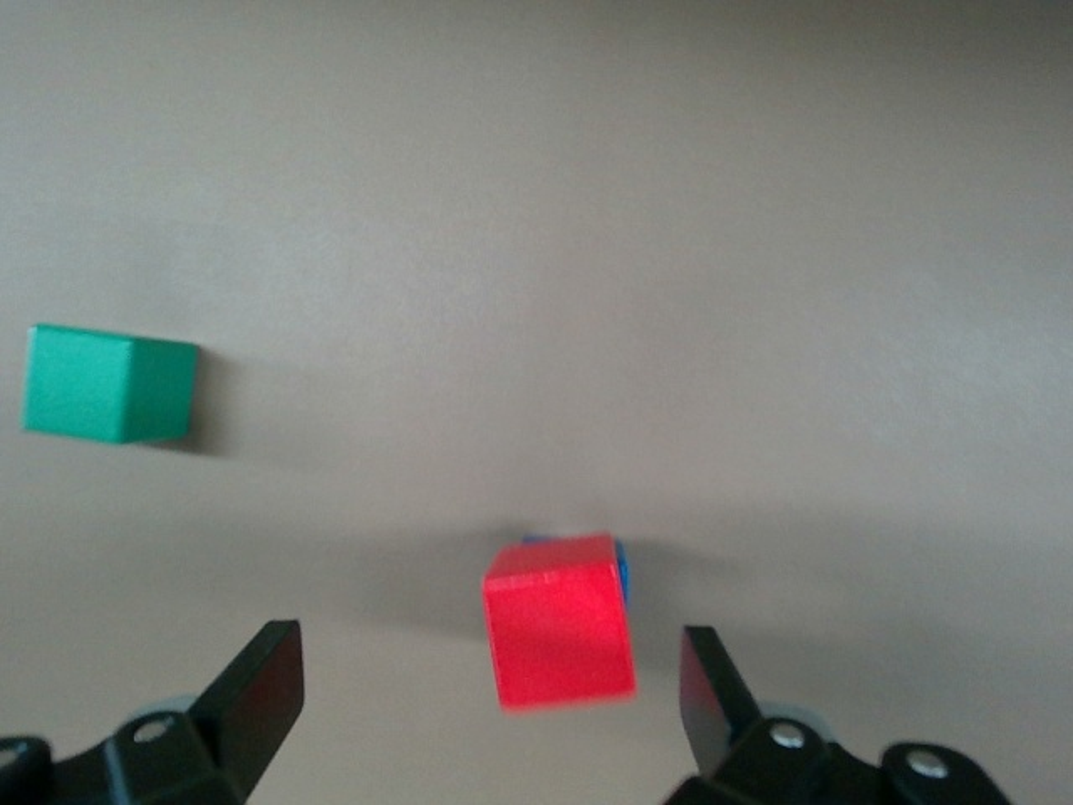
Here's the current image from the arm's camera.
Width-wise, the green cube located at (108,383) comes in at 1.9 in.
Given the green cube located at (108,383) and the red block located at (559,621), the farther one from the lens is the green cube.
